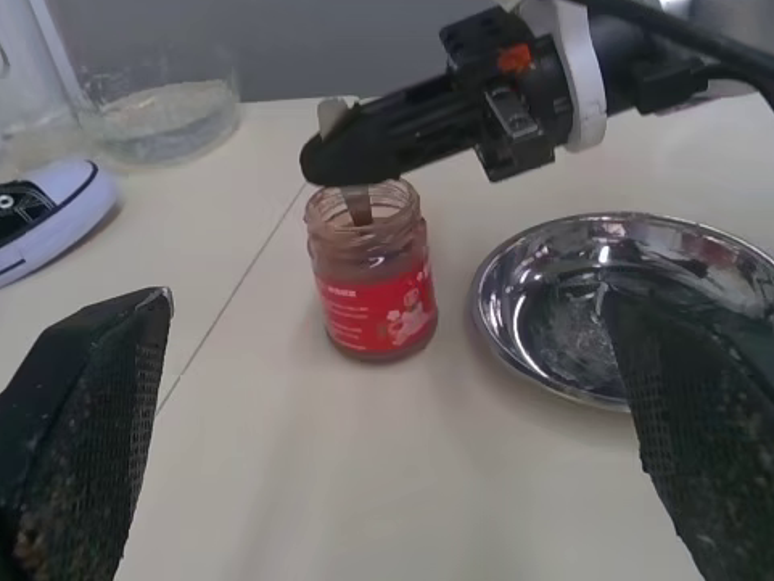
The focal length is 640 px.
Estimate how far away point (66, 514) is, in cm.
6.4
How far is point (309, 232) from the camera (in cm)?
28.2
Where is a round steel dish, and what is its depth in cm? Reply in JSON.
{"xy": [536, 290], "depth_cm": 31.8}
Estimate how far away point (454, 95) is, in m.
0.234
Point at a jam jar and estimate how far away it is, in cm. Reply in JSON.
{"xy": [369, 230], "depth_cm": 26.7}
